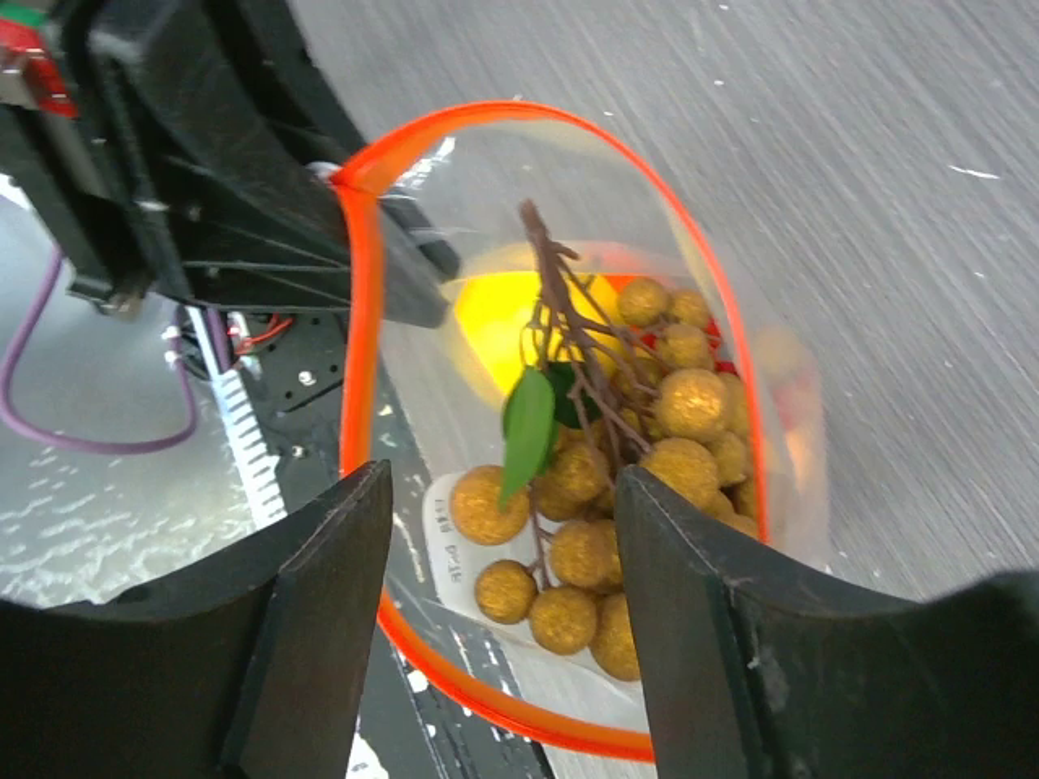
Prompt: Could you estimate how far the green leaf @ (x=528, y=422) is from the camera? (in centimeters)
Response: 19.5cm.

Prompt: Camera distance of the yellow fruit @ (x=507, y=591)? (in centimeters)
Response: 20.0cm.

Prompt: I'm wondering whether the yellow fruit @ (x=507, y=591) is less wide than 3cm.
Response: Yes.

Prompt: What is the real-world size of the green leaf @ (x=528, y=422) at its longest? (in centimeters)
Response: 3.7cm.

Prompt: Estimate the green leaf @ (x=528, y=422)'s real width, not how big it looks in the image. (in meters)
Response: 0.015m.

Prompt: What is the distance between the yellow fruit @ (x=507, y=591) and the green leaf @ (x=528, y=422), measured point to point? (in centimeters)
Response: 5.4cm.

